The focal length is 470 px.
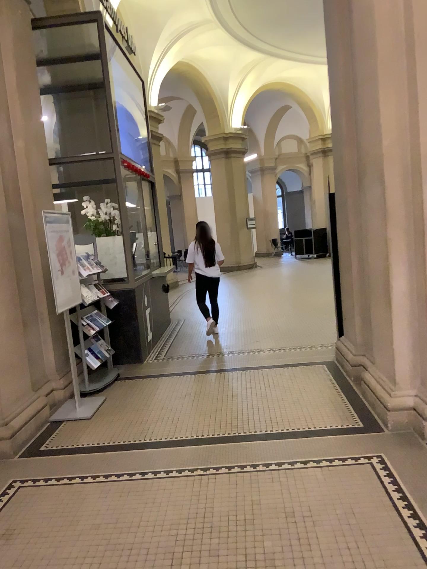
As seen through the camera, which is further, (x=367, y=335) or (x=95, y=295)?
(x=95, y=295)

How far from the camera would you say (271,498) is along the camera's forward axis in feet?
8.68

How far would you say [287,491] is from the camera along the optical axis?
2699mm

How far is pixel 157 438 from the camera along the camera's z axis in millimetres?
3572

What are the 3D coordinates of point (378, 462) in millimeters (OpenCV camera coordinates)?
(1007, 1105, 2910)

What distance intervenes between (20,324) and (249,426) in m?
2.09

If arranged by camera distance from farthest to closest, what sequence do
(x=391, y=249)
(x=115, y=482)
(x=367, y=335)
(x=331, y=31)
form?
(x=331, y=31), (x=367, y=335), (x=391, y=249), (x=115, y=482)

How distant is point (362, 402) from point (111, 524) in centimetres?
225

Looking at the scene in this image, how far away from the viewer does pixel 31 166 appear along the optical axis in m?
4.38

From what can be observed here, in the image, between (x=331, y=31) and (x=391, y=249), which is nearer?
(x=391, y=249)

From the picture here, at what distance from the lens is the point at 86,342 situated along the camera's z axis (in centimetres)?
468

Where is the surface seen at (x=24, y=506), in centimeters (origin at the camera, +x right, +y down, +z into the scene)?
(-112, 133, 280)

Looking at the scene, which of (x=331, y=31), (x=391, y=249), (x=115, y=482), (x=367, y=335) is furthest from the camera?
(x=331, y=31)

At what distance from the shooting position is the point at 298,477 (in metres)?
2.83

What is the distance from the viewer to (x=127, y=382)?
493 centimetres

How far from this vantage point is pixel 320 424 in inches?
138

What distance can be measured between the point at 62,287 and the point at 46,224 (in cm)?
55

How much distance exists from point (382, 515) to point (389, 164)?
86.5 inches

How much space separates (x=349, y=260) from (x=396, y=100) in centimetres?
171

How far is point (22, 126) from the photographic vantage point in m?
4.36

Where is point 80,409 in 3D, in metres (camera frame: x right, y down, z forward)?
(-1.21, 1.14, 4.27)

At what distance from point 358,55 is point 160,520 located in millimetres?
3392
